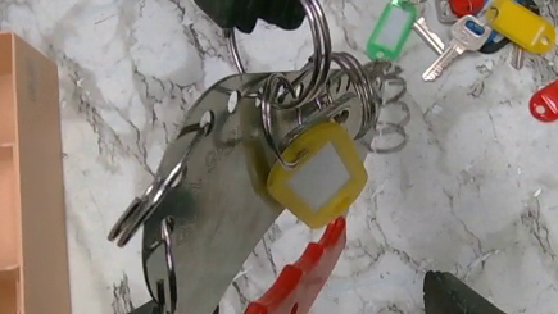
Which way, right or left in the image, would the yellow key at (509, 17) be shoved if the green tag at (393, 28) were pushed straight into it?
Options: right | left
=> right
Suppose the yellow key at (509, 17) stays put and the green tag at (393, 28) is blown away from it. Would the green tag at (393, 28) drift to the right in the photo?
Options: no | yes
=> no
